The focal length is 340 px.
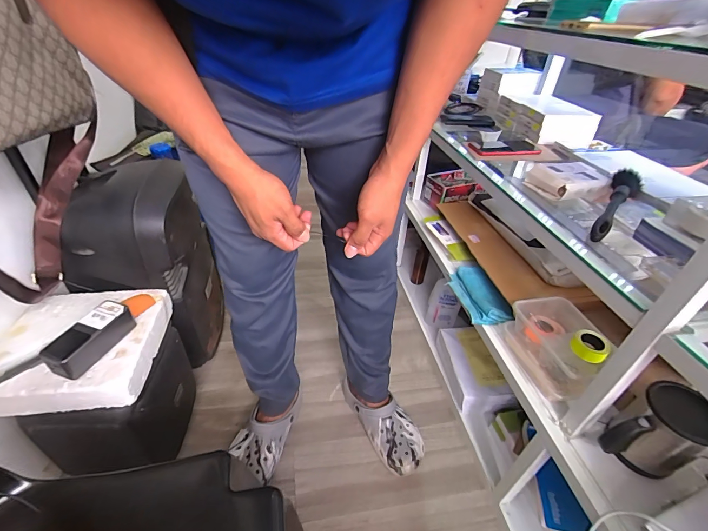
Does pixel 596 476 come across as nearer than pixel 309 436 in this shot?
Yes

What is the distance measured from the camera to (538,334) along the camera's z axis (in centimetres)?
63.9

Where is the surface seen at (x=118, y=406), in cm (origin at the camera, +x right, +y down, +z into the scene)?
(-39.0, 23.3, 55.9)

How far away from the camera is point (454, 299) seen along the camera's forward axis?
1001mm

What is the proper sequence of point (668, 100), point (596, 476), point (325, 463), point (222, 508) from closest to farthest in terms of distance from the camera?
1. point (222, 508)
2. point (596, 476)
3. point (325, 463)
4. point (668, 100)

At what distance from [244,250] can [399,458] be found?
56.7 centimetres

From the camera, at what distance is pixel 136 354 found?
58.1 centimetres

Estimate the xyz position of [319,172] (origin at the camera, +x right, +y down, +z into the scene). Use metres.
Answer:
(-0.057, -0.154, 0.565)

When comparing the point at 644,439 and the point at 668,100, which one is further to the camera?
the point at 668,100

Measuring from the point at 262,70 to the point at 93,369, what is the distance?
535mm

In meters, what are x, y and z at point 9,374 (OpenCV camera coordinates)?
(-0.551, 0.175, 0.535)

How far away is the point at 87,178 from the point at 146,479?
2.280 feet

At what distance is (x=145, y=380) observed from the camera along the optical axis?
0.605 metres

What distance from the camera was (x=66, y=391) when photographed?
52.2 cm

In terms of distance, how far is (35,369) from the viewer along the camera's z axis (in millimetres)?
542

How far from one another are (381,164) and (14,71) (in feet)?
1.799

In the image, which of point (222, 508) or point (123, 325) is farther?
point (123, 325)

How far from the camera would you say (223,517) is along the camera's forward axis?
1.186ft

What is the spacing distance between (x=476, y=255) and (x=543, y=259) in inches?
5.63

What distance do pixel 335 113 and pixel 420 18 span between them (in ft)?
0.467

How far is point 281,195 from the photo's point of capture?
1.433 ft

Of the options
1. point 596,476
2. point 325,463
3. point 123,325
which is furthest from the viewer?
point 325,463

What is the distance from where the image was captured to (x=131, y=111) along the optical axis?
1.131 meters
